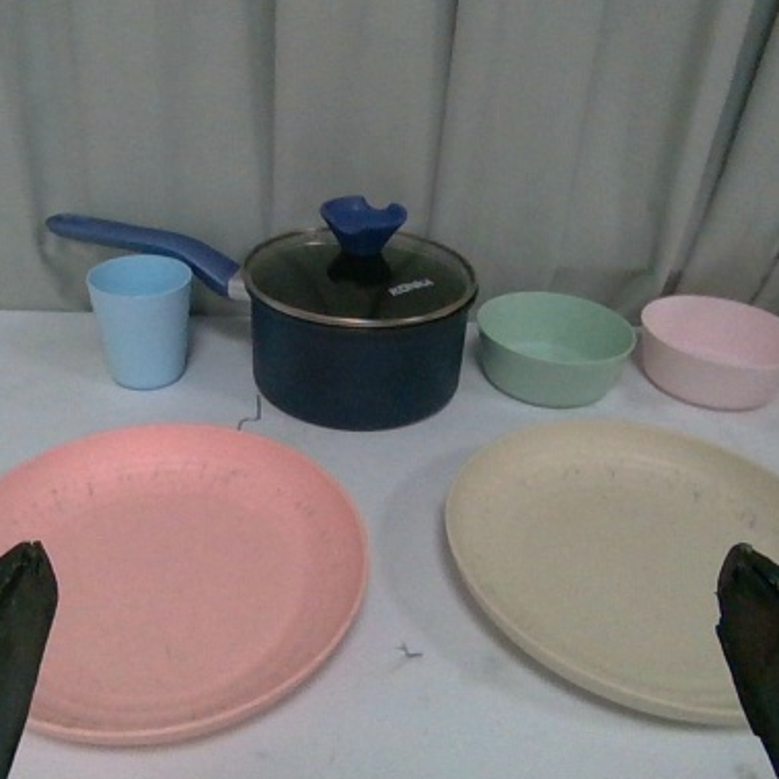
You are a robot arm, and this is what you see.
Between the beige plate at (x=592, y=529) and the blue cup, the one lying at greater depth is the blue cup.
The blue cup is approximately 65 millimeters in width.
The direct distance between the pink plate at (x=204, y=545) and the blue cup at (x=136, y=292) works out to 241 millimeters.
